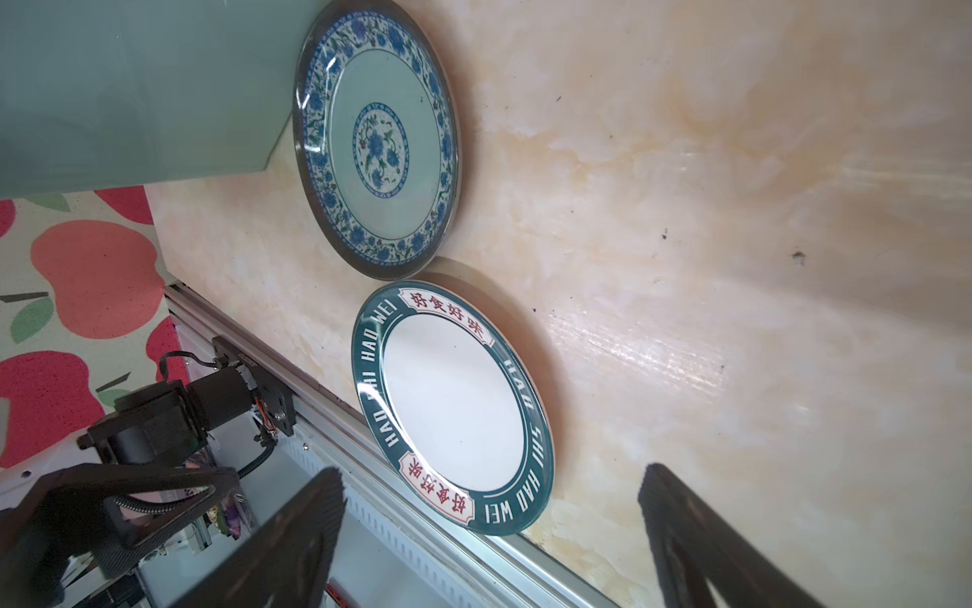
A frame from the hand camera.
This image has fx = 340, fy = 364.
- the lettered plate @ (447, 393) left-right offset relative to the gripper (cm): left: 3.0
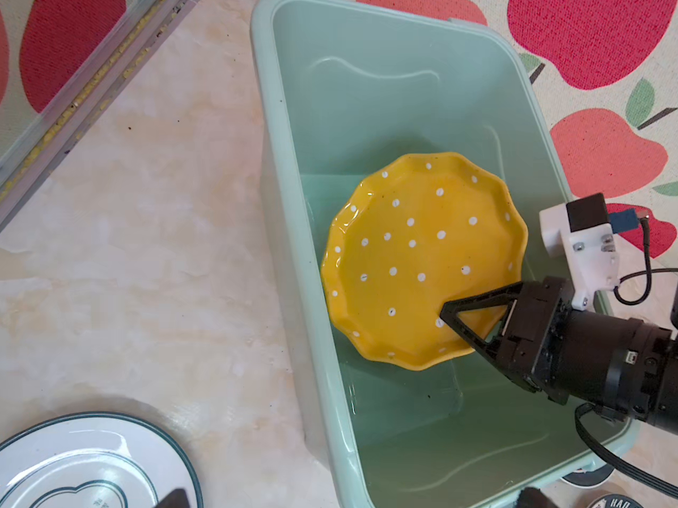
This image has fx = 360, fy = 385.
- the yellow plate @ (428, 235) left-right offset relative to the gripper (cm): right: 7.3
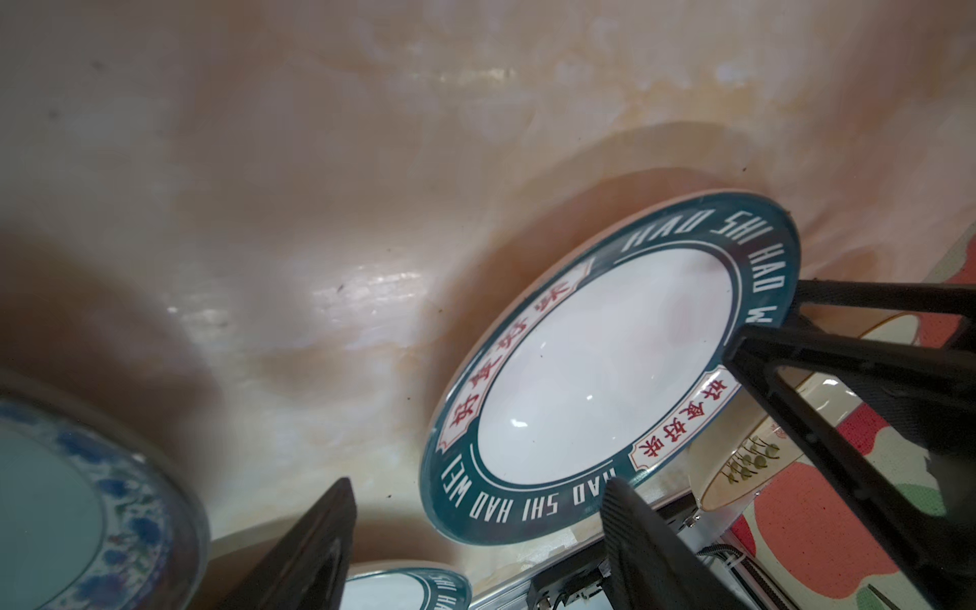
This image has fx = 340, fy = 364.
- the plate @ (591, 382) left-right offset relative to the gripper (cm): right: 5.1
